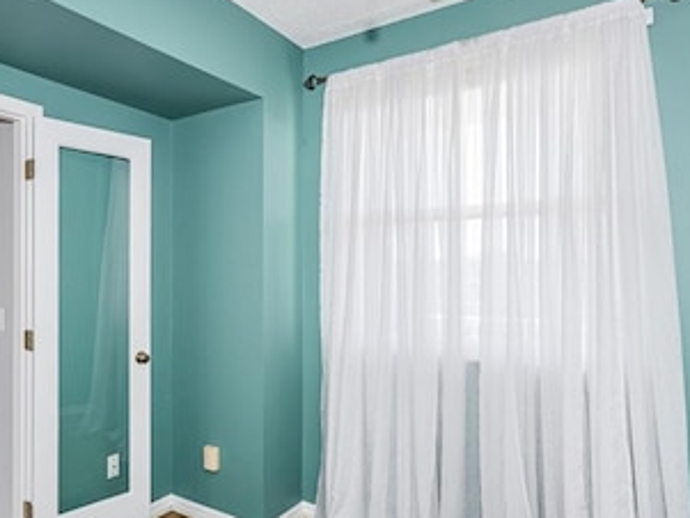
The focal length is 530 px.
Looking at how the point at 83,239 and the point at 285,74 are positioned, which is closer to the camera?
the point at 83,239

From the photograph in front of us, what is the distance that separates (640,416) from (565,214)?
0.85 meters

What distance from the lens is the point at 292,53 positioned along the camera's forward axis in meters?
3.18

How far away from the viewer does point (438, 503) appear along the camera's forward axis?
2.71 metres

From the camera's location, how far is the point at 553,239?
2527mm

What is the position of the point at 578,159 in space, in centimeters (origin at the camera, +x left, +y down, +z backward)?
(-93, -42, -251)

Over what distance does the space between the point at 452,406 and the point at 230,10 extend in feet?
7.27

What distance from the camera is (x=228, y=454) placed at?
9.74 feet

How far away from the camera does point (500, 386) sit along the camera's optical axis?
257cm

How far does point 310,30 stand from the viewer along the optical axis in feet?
10.0

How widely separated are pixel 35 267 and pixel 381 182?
1.81m

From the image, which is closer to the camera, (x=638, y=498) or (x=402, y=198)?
(x=638, y=498)

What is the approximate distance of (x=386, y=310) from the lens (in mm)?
2837

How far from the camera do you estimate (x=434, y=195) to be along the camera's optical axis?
2.80 meters

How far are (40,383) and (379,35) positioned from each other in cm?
254

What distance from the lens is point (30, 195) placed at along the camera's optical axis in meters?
2.33

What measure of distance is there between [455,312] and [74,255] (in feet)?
6.34

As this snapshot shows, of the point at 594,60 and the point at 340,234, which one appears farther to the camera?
the point at 340,234

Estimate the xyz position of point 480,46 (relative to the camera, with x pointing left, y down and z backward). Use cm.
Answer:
(-59, -100, -273)

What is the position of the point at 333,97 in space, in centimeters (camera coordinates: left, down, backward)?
(11, -91, -307)

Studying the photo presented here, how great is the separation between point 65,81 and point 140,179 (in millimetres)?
643
